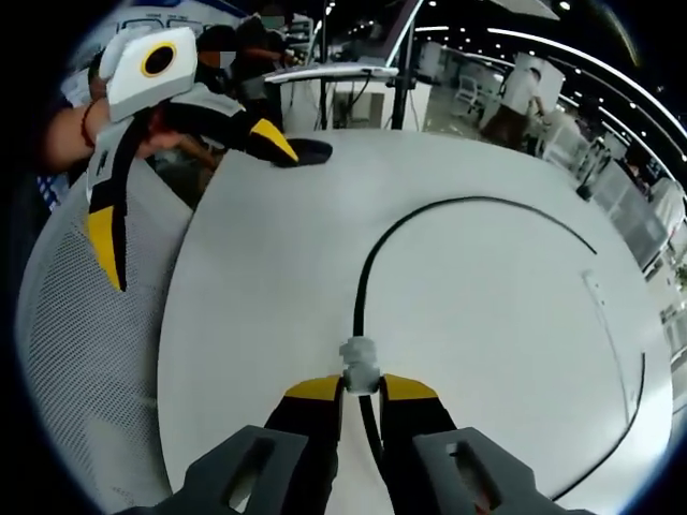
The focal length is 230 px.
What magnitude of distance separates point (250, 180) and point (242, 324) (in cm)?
23.0

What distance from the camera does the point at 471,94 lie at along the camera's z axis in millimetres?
2822

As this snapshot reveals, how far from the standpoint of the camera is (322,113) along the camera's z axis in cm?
117.3

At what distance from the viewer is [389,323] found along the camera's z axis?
0.605 feet

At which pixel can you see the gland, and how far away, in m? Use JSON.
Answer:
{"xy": [361, 364], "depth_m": 0.106}

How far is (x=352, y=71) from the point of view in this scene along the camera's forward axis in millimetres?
323

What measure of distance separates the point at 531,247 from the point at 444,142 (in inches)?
12.96

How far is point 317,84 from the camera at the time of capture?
116.2 centimetres

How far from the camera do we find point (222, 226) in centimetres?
24.4

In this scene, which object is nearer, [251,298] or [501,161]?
[251,298]

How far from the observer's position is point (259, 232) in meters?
0.24

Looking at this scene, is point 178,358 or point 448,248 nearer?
point 178,358

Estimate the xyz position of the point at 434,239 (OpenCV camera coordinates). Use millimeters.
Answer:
(92, -31, 245)

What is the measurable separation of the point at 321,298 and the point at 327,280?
20 millimetres

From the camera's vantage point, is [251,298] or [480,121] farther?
[480,121]

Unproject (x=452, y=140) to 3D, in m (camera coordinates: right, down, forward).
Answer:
(0.247, -0.316, 0.462)

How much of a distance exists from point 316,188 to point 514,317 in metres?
0.29

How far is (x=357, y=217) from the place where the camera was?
0.26m
